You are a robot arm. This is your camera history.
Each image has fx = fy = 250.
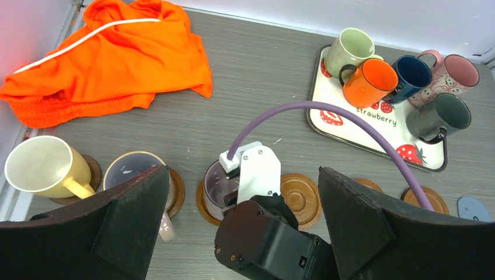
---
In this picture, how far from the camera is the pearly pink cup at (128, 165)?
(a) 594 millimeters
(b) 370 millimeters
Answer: (b)
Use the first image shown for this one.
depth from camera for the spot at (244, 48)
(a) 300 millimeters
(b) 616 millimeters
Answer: (b)
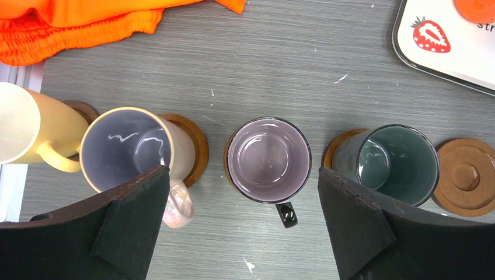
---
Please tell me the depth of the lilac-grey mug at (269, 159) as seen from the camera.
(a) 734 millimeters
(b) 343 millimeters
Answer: (b)
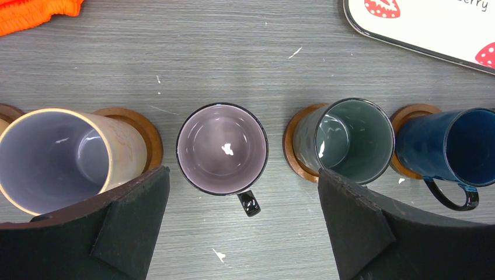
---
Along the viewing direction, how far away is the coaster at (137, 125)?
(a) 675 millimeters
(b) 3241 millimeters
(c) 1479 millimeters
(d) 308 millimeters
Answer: (d)
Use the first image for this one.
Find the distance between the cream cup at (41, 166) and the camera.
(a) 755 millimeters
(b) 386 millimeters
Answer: (b)
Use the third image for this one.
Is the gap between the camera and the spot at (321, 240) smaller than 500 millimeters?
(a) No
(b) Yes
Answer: (b)
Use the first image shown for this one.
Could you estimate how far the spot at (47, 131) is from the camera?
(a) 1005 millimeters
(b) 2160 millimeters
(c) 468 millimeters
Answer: (c)
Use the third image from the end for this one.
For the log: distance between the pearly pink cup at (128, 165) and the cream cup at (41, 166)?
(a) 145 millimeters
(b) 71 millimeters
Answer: (a)
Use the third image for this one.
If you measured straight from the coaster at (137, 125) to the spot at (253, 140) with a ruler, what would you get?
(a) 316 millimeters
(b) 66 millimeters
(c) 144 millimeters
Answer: (c)
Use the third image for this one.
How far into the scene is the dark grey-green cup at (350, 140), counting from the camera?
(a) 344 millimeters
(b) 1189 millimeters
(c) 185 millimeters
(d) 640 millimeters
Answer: (a)
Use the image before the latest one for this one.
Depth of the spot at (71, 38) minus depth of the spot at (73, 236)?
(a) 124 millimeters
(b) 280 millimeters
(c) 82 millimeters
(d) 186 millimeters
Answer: (b)
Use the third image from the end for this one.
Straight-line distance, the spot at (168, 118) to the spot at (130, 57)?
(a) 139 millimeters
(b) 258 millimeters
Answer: (a)
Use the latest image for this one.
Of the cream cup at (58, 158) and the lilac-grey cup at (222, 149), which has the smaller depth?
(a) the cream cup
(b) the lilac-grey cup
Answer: (a)
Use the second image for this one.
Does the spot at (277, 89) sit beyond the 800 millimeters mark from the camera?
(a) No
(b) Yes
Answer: (a)
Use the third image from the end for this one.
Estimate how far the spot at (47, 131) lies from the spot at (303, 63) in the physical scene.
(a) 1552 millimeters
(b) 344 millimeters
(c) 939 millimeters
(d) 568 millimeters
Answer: (d)
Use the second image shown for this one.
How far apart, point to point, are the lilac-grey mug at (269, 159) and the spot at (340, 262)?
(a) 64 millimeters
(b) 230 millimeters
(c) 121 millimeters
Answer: (b)
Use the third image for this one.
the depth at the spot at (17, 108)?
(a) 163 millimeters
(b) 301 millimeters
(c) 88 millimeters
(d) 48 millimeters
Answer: (b)
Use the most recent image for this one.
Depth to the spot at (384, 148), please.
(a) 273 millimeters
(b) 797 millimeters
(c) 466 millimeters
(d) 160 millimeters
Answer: (a)
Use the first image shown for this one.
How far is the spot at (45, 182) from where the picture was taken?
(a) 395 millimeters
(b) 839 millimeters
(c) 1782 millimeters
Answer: (a)
